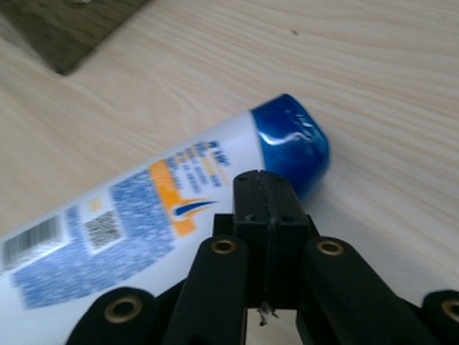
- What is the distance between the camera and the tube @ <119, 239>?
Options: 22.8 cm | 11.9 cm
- 11.9 cm
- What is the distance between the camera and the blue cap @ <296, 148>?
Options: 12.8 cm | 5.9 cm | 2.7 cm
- 12.8 cm
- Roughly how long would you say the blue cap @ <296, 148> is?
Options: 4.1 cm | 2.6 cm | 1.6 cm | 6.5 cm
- 4.1 cm
